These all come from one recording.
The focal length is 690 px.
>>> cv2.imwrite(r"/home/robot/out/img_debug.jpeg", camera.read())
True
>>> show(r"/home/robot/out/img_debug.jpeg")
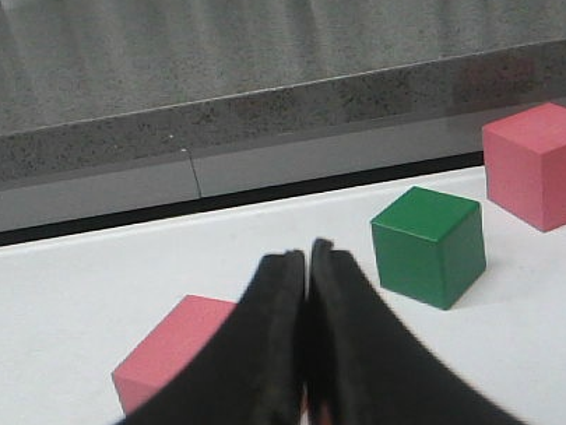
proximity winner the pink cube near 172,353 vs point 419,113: the pink cube near 172,353
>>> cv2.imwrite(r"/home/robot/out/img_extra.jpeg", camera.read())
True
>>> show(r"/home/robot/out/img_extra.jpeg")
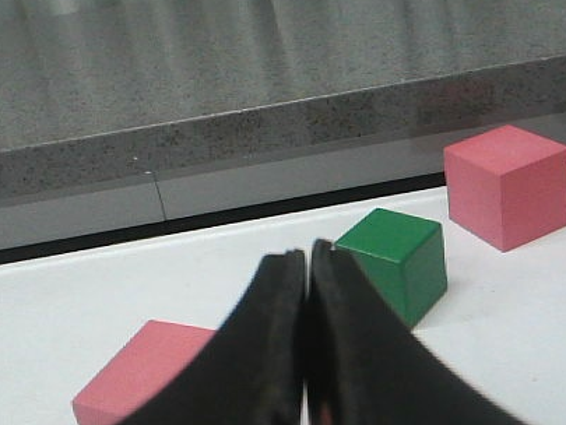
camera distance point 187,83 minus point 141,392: 285 millimetres
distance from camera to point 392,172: 559 millimetres
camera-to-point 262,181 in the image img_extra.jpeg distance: 554 millimetres
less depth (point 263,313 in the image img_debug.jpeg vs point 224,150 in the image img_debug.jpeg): point 263,313 in the image img_debug.jpeg
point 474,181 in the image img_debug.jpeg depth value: 526 millimetres
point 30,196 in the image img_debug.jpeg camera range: 559 millimetres
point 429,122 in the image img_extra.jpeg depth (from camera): 531 millimetres
